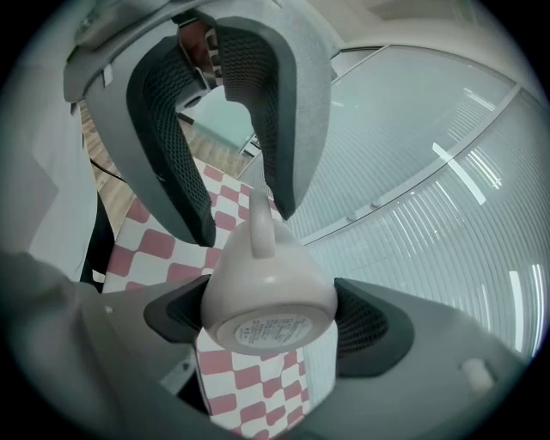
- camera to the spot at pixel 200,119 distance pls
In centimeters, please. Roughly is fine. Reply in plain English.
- The camera is separated from the spot at pixel 200,119 by 177 centimeters.
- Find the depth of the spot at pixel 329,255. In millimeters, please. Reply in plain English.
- From the viewpoint of this photo, the spot at pixel 329,255 is 488 millimeters away.
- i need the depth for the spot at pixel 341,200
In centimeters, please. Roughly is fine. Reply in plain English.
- In camera coordinates, the spot at pixel 341,200 has a depth of 52 centimeters.
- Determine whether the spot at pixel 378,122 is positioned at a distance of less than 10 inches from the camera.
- nope
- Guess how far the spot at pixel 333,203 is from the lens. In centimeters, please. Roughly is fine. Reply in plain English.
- The spot at pixel 333,203 lies at roughly 55 centimeters from the camera.
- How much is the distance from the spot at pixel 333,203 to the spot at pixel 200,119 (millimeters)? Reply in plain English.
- In the real scene, the spot at pixel 333,203 and the spot at pixel 200,119 are separated by 2560 millimeters, point to point.
